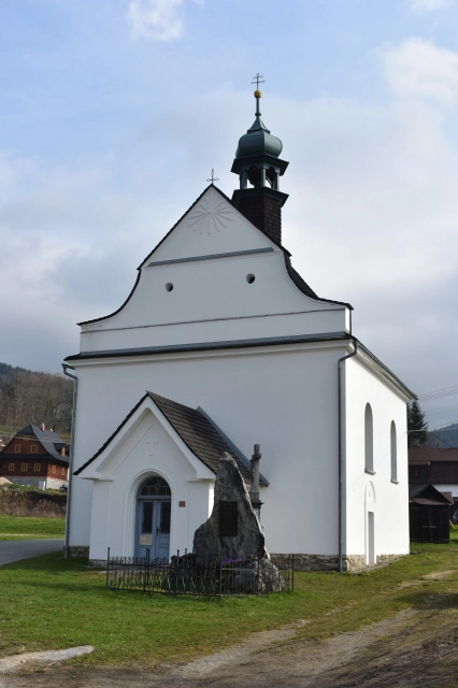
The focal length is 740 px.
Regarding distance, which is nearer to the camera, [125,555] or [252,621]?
[252,621]

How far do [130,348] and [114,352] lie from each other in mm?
524

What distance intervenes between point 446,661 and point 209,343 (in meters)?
14.5

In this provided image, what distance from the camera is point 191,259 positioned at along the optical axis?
75.2 feet

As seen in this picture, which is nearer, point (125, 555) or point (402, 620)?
point (402, 620)

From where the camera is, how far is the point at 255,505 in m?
18.3

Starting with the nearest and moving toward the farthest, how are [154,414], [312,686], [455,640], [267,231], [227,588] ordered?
[312,686] → [455,640] → [227,588] → [154,414] → [267,231]

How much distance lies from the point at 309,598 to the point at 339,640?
4214mm

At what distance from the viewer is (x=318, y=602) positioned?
13492mm

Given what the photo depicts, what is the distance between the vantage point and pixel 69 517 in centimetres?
2205

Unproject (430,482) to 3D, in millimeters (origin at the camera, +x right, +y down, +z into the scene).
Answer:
(17304, 11859, 63938)

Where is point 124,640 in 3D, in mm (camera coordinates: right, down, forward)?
(-1290, 3644, 9164)

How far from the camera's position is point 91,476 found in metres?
19.2

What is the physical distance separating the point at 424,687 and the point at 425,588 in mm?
9658

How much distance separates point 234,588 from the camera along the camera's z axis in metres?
13.5

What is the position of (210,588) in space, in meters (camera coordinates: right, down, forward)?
(-0.33, 4.34, 13.23)

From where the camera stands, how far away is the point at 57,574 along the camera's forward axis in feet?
54.9

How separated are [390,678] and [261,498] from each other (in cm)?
1289

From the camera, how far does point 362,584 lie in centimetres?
1681

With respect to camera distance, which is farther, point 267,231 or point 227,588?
point 267,231

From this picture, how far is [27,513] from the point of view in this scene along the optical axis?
47219mm

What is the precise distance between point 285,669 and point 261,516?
39.6 feet

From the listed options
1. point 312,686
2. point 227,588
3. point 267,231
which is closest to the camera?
point 312,686
